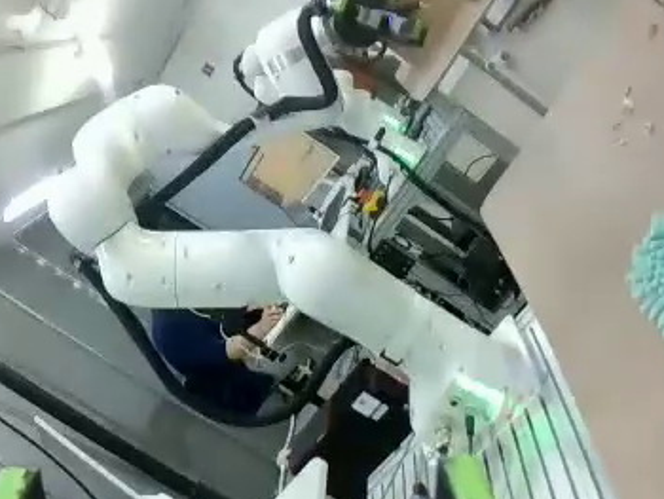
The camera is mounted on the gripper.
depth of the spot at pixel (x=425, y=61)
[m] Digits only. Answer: 2.56
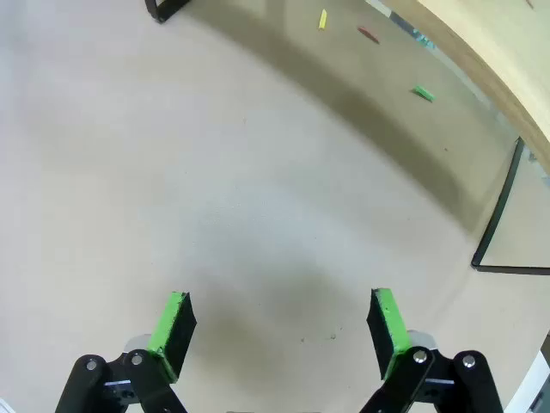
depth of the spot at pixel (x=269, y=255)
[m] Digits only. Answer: 0.24
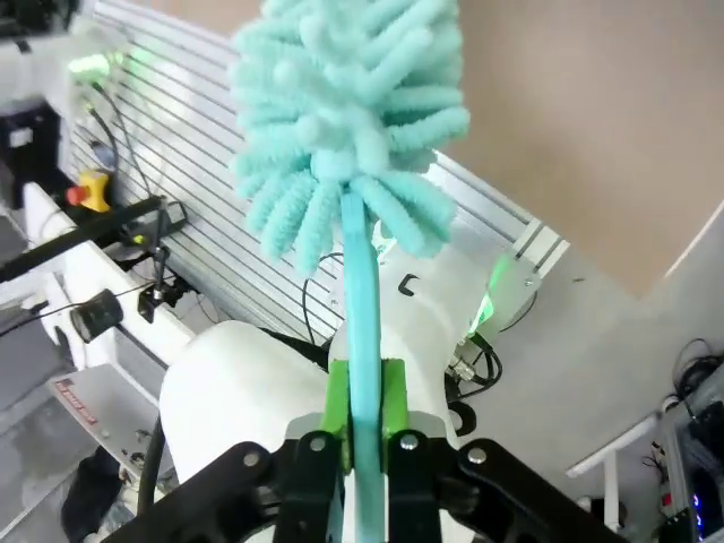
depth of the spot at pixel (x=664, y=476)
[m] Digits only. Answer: 1.29
